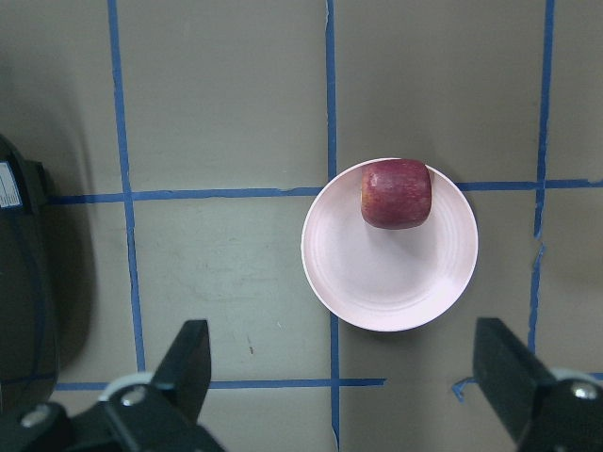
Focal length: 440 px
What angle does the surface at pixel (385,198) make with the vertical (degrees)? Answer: 68
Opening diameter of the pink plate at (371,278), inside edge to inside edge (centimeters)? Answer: 18.3
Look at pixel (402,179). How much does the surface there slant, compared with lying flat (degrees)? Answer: 31
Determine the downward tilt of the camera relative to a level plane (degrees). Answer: 81
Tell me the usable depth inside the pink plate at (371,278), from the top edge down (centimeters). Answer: 2.3
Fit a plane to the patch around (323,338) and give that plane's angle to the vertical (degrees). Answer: 90
